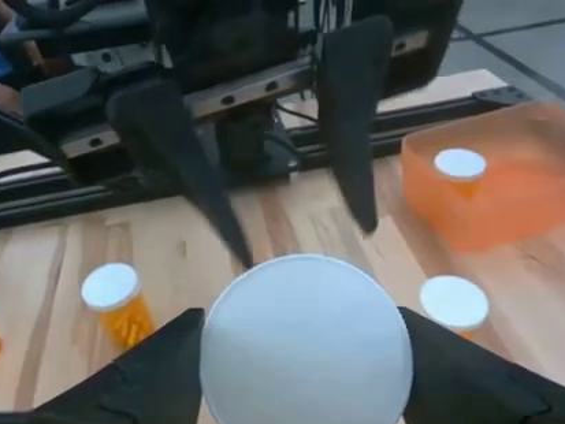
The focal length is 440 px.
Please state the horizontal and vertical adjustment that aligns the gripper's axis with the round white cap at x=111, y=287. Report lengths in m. left by 0.125 m, down by 0.096 m
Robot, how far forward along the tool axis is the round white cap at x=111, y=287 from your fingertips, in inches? 8.6 in
